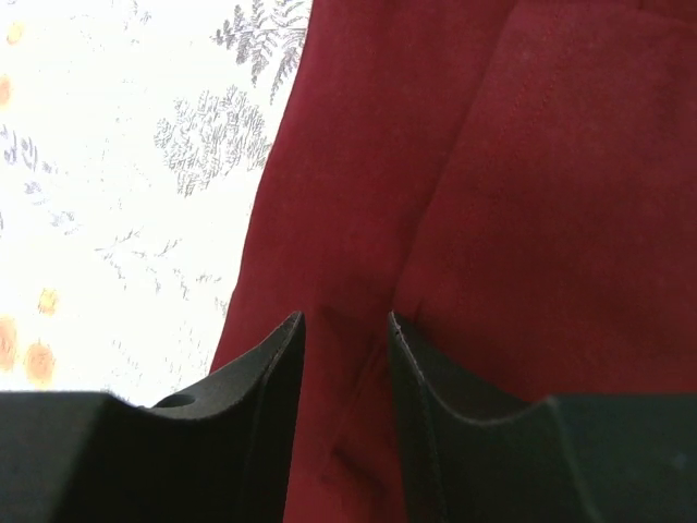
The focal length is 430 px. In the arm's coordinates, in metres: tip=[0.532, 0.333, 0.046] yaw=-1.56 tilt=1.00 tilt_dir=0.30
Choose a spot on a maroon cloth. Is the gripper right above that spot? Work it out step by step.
Maroon cloth: at (490, 163)
Spot straight below the gripper: (360, 319)
Error right in the picture: about 0.049 m
Error up in the picture: about 0.052 m
Picture right, in the arm's axes = (cos(yaw), sin(yaw)) = (cos(-1.56), sin(-1.56)) = (0.011, -1.000)
Picture up, in the arm's axes = (-sin(yaw), cos(yaw)) = (1.000, 0.011)
Move = error right * picture right + error up * picture up = 0.049 * (0.011, -1.000) + 0.052 * (1.000, 0.011) = (0.053, -0.048) m
Target = tip + move = (0.532, 0.333) + (0.053, -0.048) = (0.585, 0.285) m
Length of the move = sqrt(0.053^2 + (-0.048)^2) = 0.072 m
Lined up (within 0.02 m)? 0.072 >= 0.02, so no
